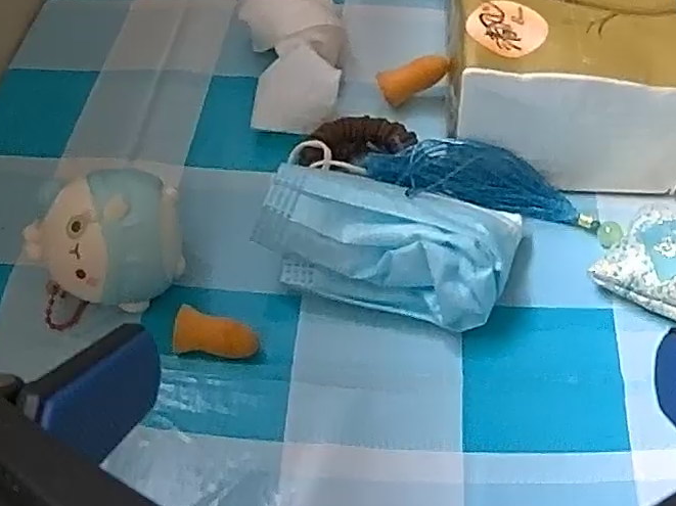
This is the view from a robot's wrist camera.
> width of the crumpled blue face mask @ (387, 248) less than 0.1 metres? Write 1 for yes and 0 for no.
1
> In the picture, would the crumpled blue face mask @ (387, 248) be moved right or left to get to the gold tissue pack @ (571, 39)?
right
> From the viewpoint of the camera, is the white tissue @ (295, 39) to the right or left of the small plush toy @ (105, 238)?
right
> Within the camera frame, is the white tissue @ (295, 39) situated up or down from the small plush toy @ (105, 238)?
up
